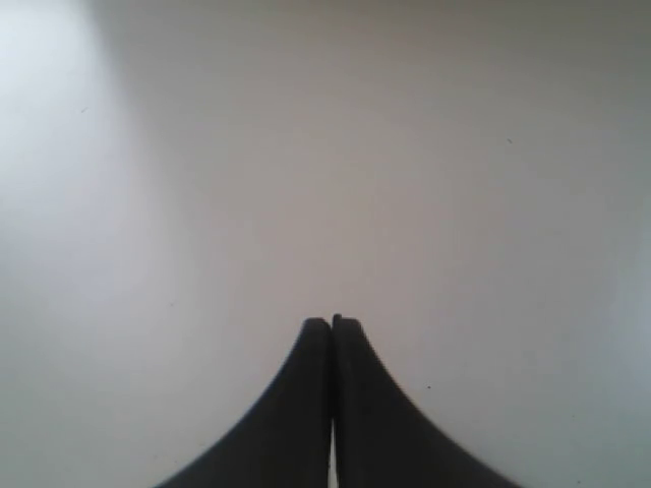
By how much does the camera's distance to the surface at 590,84 exceed its distance to the surface at 490,309?
1: 9 centimetres
2: 34 centimetres
3: 17 centimetres
4: 67 centimetres
3
Which one is more in the foreground, the surface at 408,283 or the surface at 541,63?
1: the surface at 408,283
2: the surface at 541,63
1
Is the surface at 186,453 more than 52 centimetres from where the picture was taken?
1: Yes
2: No
2
the depth at the surface at 395,424?
1: 12 centimetres
2: 7 centimetres
2
